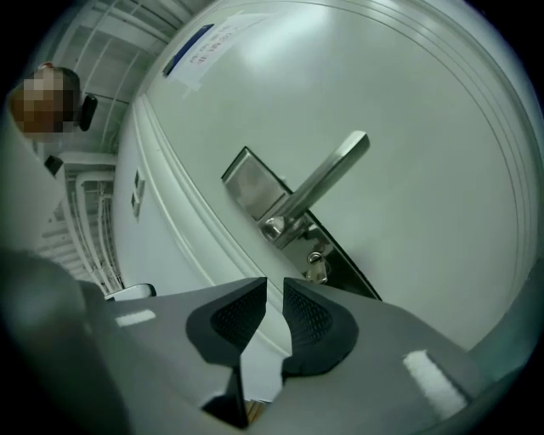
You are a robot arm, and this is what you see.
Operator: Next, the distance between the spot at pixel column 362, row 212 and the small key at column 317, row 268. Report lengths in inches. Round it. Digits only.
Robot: 4
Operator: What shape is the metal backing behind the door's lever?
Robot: It is a long rectangle.
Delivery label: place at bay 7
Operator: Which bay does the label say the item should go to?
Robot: Bay 7
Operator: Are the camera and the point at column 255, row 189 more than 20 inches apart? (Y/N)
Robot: N.
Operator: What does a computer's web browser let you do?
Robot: It lets you find and view pages on the internet.
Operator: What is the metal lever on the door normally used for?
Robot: It is normally used for unlatching the door so it can be opened.
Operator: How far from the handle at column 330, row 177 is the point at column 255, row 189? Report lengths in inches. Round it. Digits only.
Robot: 4
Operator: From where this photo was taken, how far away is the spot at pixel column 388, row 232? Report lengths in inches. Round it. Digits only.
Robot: 5
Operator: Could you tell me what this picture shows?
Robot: A gripper with two dark fingertips is in front of a pale door with a metal lever handle, and a person with a blurred face is off to the left.
